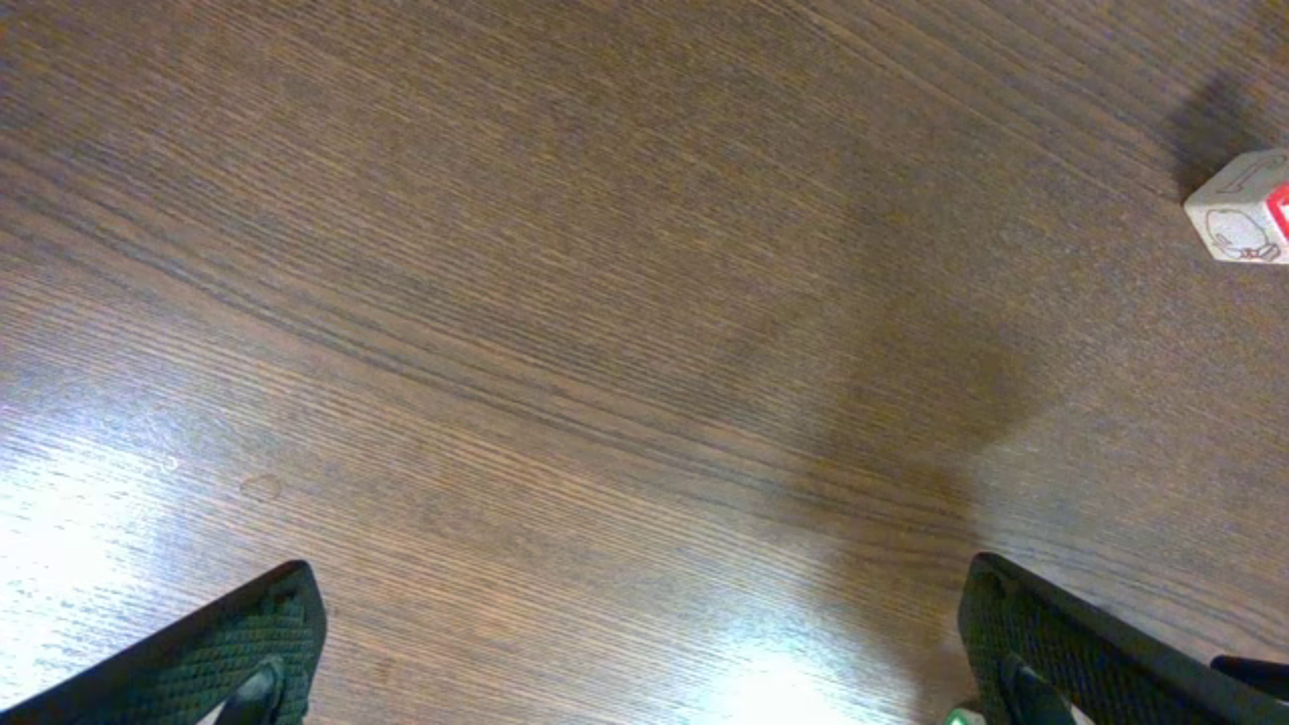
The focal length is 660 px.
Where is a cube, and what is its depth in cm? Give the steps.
Pixel: (1237, 208)
Opposite edges: (1236, 158), (1236, 260)
Size in the image = 260 − 158 = 102 px
Physical size ≈ 3.8 cm
Depth = focal length × physical size ÷ size in the image = 660 × 3.8 ÷ 102 = 24.6 cm
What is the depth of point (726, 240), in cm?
23.4
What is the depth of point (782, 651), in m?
0.271
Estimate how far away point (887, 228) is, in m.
0.240
